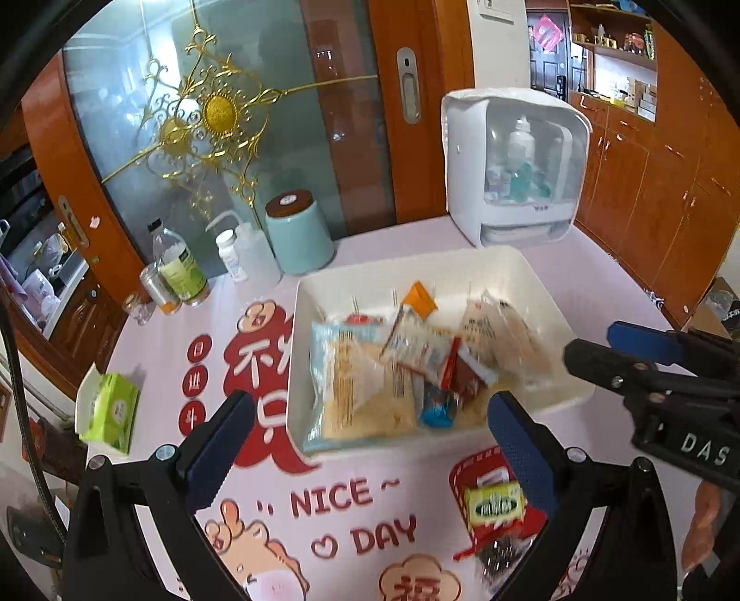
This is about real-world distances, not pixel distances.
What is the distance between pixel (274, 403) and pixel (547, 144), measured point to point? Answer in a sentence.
Pixel (547, 144) lies at a distance from pixel (274, 403) of about 59.9 cm.

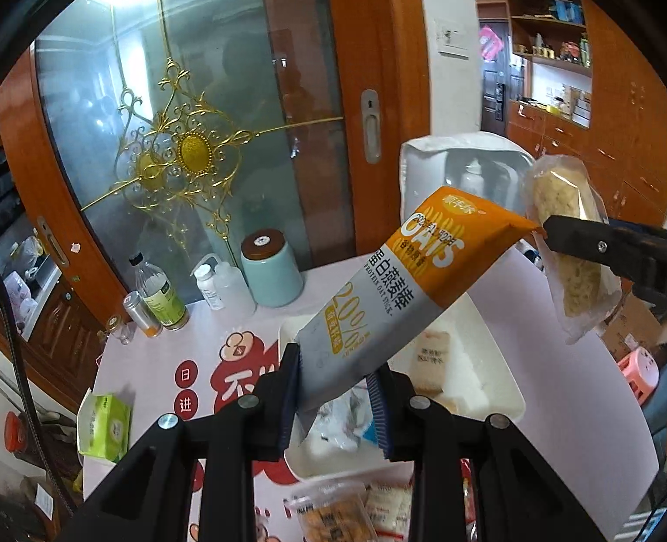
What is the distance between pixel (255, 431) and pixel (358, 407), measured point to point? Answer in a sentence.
Pixel (358, 407) lies at a distance from pixel (255, 431) of about 32.9 cm.

